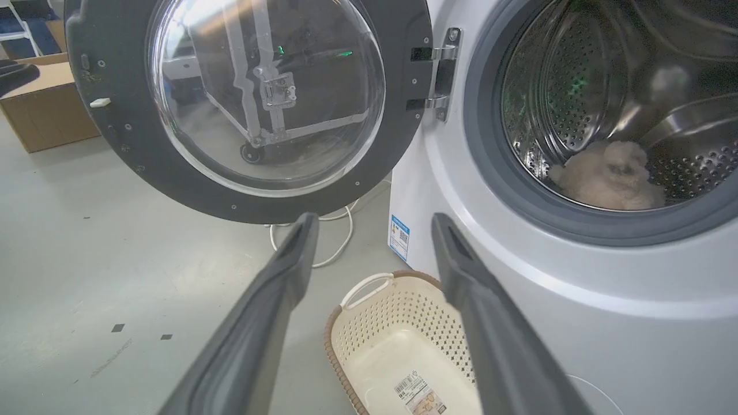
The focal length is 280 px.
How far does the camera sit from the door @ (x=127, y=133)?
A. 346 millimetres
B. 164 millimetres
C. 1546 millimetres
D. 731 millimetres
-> A
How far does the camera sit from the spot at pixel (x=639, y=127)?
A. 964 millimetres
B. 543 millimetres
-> B
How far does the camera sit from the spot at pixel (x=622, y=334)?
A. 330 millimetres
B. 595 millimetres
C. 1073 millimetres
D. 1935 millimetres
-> A
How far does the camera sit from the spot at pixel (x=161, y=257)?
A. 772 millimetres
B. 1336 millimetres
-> A
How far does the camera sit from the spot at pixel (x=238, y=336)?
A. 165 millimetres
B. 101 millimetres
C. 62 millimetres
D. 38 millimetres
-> C
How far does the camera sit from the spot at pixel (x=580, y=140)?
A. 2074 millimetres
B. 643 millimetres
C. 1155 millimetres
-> B
